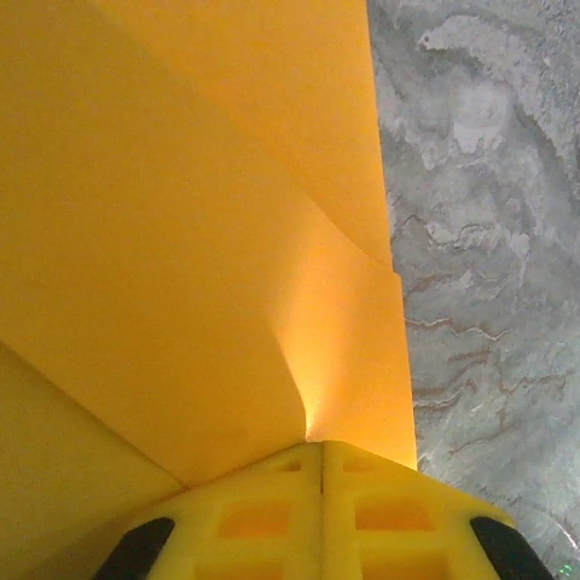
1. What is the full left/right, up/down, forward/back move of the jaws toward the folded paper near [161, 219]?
Left 2.0 cm, up 5.4 cm and back 1.1 cm.
